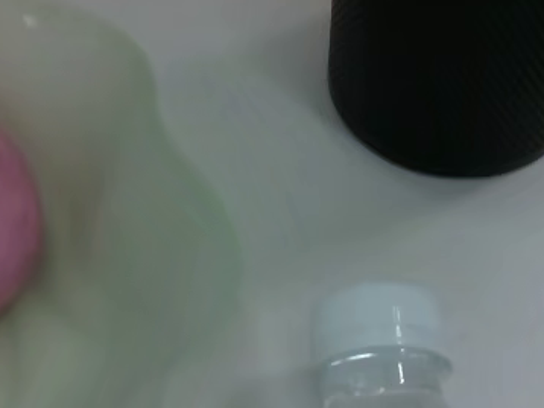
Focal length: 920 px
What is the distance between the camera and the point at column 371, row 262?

10.8 in or so.

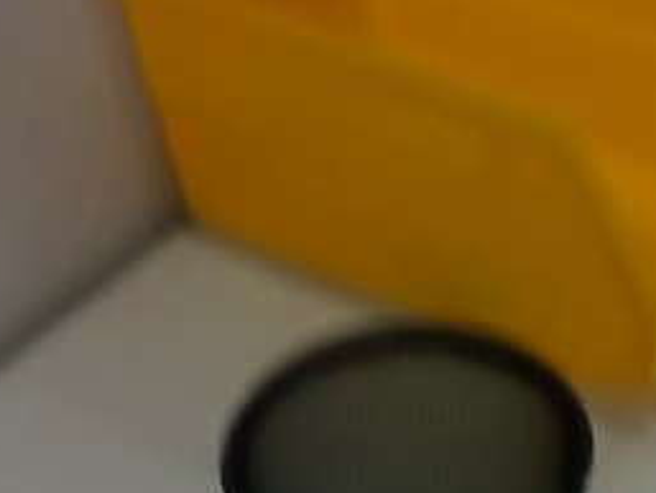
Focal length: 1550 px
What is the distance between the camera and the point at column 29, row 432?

20.2 in or so.

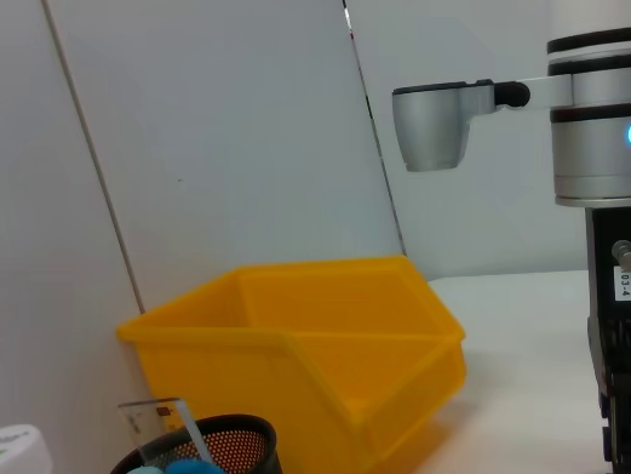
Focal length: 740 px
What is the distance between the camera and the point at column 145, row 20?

24.5 in or so.

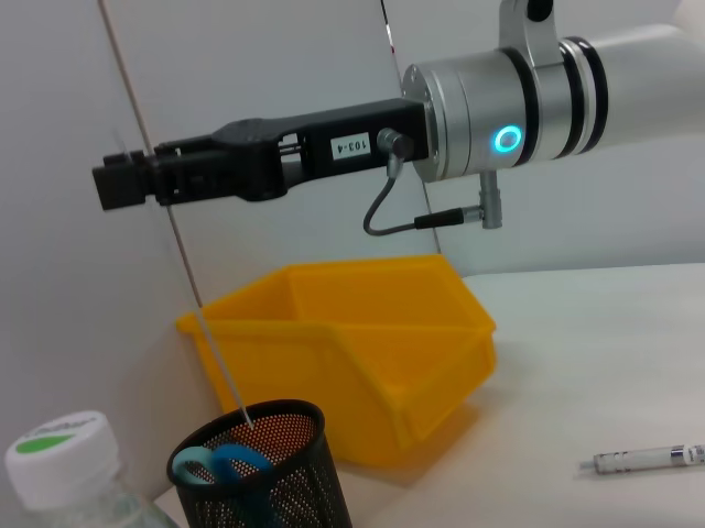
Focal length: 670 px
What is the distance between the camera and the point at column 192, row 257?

23.1 in or so.

